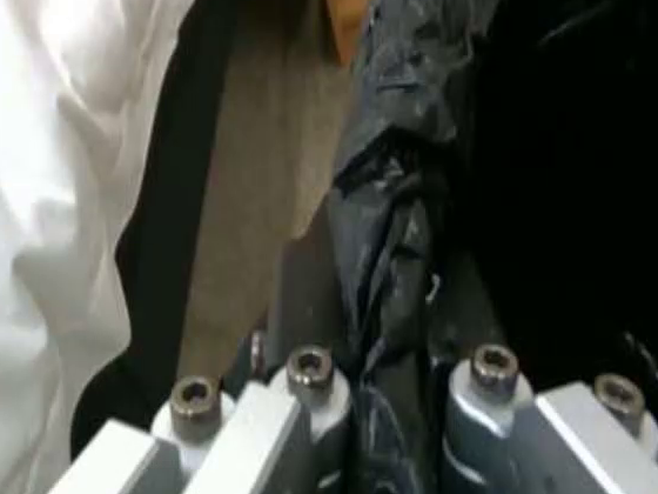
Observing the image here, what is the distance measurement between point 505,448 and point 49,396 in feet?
0.641

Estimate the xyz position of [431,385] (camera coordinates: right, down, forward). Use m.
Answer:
(0.017, 0.017, 0.096)

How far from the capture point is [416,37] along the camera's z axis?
12.3 cm

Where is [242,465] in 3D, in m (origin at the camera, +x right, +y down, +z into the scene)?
(-0.011, 0.021, 0.075)

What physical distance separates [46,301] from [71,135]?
0.057 metres

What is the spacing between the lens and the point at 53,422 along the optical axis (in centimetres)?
22.7

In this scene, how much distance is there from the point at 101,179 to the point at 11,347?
9.0 centimetres

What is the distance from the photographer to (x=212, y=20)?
66.0cm

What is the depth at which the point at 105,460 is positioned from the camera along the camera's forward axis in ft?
0.254

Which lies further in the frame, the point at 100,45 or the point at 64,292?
the point at 100,45

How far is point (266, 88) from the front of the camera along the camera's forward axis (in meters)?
1.010

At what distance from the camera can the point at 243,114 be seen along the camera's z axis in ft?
3.250

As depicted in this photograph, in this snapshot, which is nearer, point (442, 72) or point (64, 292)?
point (442, 72)

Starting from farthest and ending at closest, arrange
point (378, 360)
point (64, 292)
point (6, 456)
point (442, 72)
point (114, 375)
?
point (114, 375) → point (64, 292) → point (6, 456) → point (442, 72) → point (378, 360)

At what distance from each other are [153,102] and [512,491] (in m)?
0.359

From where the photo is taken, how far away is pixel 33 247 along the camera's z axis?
213 millimetres

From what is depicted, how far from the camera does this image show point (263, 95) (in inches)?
39.49

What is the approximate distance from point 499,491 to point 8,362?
0.177m

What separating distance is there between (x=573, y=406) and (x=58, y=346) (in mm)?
210

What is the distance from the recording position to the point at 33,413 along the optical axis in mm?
211

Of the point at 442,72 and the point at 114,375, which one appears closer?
the point at 442,72

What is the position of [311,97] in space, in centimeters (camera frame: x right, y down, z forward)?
(-2.8, -18.6, 95.5)

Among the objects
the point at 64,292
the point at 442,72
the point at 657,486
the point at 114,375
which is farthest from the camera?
the point at 114,375
